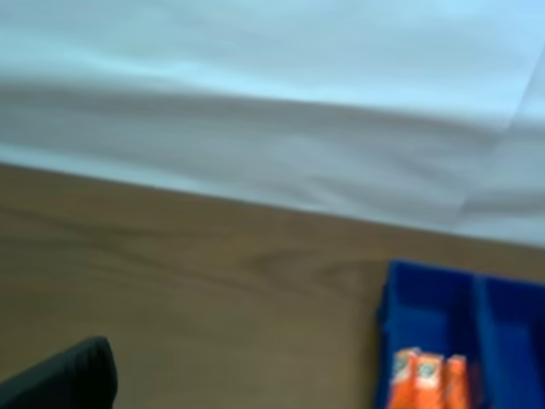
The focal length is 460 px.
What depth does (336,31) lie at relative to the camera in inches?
17.38

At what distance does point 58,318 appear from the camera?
512 mm

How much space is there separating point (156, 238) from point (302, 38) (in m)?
0.30

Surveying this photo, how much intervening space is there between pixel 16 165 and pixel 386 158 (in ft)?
1.65

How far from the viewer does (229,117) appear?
0.54 m

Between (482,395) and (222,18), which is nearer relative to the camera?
(482,395)

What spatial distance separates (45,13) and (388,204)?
445 mm

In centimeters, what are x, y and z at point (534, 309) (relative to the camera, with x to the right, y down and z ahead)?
(29.9, 12.1, 48.9)

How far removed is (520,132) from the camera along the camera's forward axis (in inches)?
18.64

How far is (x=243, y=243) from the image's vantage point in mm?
592

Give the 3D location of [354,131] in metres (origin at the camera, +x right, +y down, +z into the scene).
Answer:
(0.095, -0.084, 0.516)

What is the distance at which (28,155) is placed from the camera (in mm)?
658

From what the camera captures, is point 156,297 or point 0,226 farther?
point 0,226

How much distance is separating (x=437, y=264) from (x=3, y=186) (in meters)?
0.58

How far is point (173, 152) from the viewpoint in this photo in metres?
0.60

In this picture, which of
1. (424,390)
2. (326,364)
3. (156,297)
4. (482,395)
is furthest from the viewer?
(156,297)

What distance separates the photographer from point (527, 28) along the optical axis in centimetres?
40.0

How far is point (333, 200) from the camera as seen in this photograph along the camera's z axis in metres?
0.60

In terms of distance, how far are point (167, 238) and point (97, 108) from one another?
0.579 ft

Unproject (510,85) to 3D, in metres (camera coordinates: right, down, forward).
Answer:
(0.243, -0.122, 0.438)

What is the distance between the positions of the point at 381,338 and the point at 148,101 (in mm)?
381

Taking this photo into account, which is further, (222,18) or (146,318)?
(146,318)

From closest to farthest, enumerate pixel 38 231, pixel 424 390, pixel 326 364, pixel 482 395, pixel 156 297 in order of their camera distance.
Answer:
pixel 482 395
pixel 424 390
pixel 326 364
pixel 156 297
pixel 38 231
